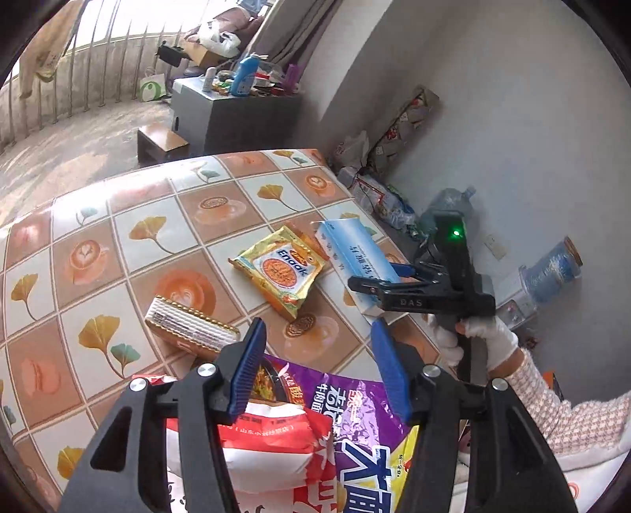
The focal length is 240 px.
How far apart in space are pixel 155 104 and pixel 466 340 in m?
2.16

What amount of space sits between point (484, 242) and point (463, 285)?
158.2 cm

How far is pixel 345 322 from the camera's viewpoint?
28.7cm

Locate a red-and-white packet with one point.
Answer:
(272, 442)

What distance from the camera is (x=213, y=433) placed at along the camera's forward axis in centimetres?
5.1

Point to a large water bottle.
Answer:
(446, 205)

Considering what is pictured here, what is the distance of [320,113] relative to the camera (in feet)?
3.71

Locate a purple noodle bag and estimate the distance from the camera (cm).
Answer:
(355, 414), 19.4 cm

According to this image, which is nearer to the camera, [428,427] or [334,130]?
[428,427]

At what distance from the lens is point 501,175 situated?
1123mm

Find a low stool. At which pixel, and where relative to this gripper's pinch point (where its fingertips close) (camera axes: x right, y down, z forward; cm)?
(162, 142), offset (-63.3, -54.3, 63.2)

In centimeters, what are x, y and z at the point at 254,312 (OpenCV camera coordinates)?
(-6.5, 5.0, 24.8)

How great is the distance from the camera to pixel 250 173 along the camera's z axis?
37.4 centimetres

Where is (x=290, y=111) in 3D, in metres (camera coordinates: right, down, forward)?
(-0.128, -0.803, 1.077)

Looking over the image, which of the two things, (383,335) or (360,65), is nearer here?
(383,335)

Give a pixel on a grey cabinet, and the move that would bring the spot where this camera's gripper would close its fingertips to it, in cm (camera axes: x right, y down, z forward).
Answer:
(221, 115), offset (-36.4, -61.8, 63.0)

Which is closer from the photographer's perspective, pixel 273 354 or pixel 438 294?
pixel 438 294

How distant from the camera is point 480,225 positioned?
134.6 centimetres

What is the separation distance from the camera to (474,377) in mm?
199

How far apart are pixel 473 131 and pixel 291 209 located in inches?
58.40

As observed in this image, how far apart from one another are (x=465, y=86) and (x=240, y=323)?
1.74 metres

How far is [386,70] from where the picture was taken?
3.415ft

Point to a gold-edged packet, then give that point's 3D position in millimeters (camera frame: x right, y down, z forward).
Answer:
(189, 328), at (-94, 47, 161)
